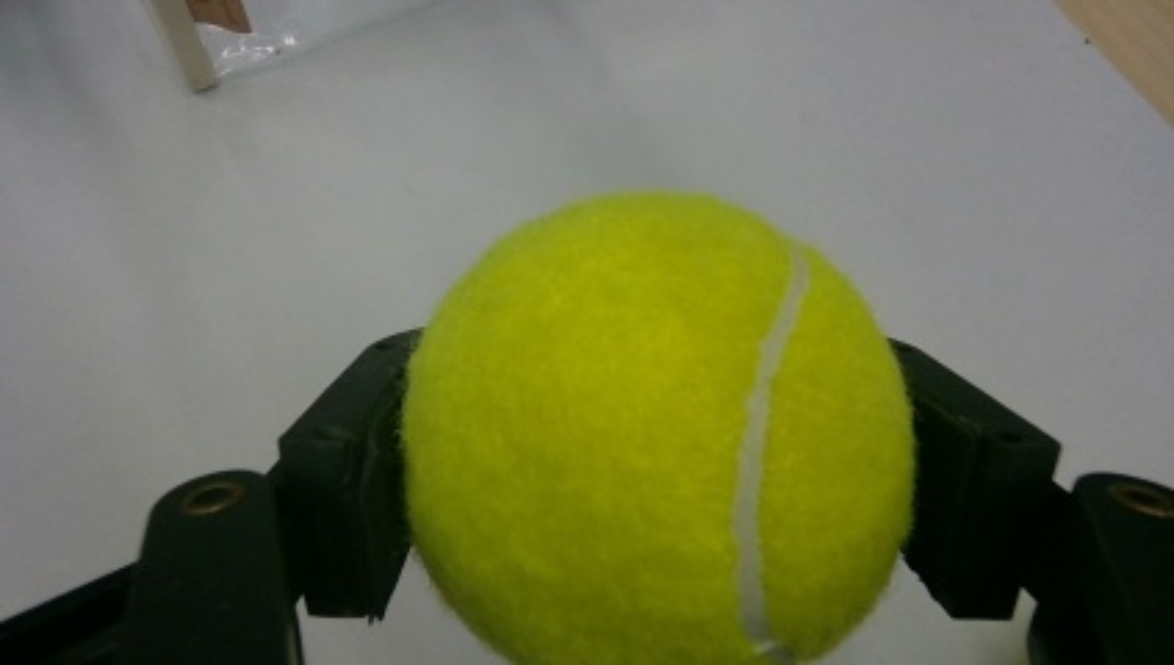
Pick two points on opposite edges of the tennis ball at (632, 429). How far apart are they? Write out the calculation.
Actual size ≈ 5.6 cm
Opposite edges: (402, 429), (909, 429)
Size in pixels = 909 - 402 = 507 px
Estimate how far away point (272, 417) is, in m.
0.194
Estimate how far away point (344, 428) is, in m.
0.069
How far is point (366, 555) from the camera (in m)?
0.069
